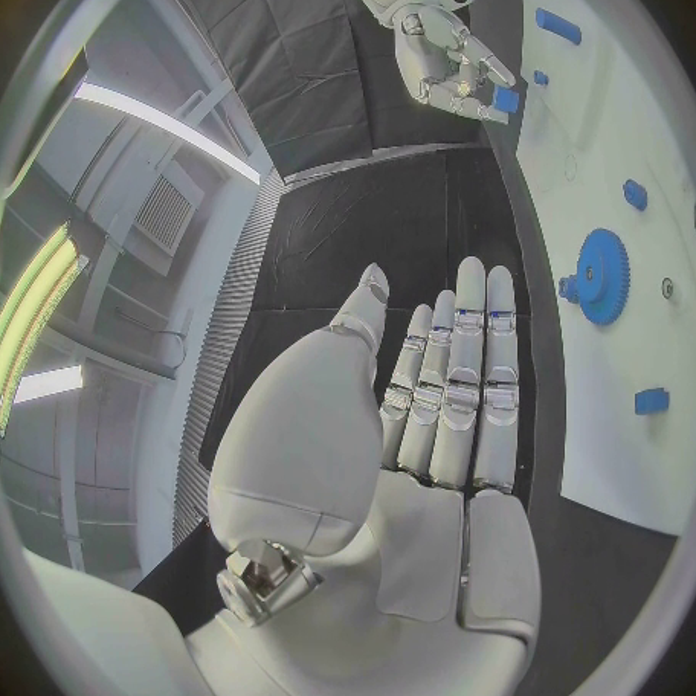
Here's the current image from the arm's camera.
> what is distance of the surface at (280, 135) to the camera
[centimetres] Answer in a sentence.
The depth is 96.4cm.
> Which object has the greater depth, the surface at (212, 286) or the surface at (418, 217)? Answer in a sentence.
The more distant is the surface at (212, 286).
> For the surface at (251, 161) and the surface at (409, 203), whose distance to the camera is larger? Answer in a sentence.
That would be the surface at (251, 161).
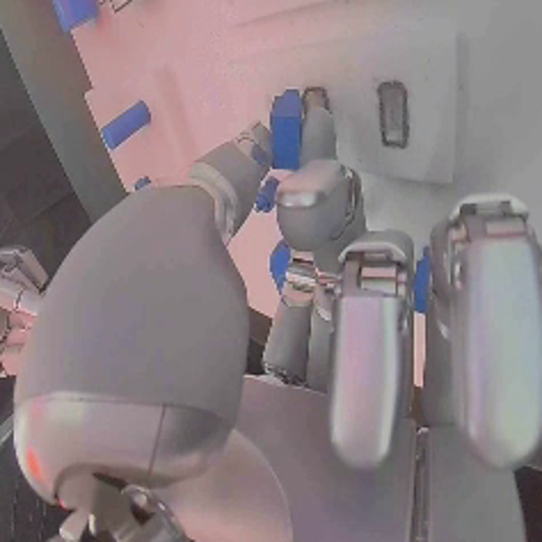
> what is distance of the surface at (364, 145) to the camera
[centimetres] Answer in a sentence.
The depth is 13.1cm.
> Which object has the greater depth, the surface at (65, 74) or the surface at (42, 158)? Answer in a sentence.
The more distant is the surface at (42, 158).
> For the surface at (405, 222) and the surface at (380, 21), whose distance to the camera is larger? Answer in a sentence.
That would be the surface at (405, 222).
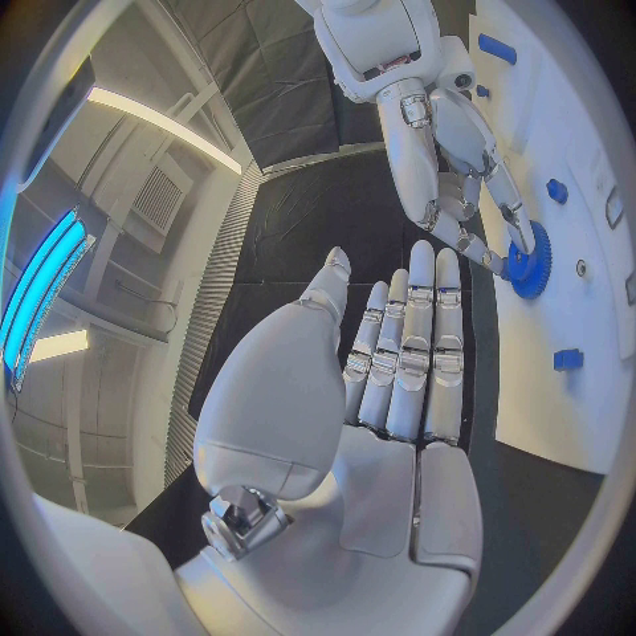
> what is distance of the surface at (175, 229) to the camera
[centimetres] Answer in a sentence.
The depth is 150.3cm.
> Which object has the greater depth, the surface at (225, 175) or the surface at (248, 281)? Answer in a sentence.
The more distant is the surface at (225, 175).
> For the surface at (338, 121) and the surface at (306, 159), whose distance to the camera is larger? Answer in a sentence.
That would be the surface at (306, 159).
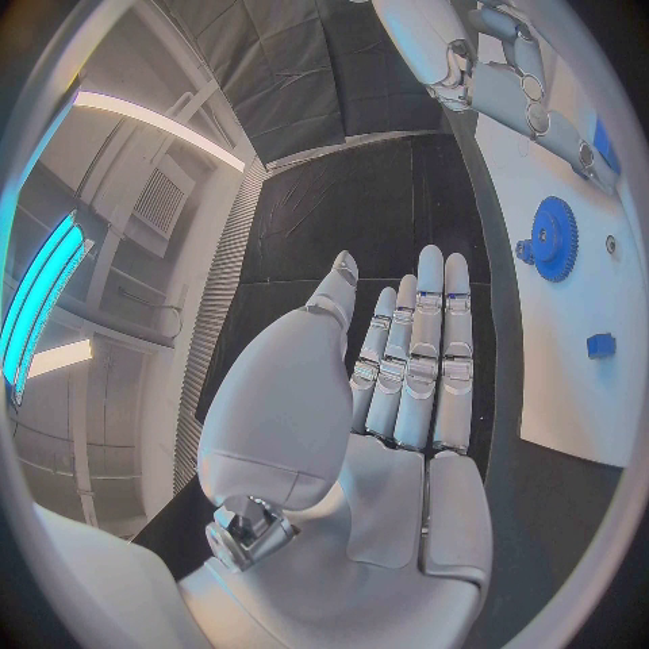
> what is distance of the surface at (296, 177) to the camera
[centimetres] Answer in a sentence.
The depth is 107.3cm.
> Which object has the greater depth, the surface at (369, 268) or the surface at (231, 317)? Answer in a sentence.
The more distant is the surface at (231, 317).
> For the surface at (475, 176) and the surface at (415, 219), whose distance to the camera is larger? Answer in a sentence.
That would be the surface at (415, 219).
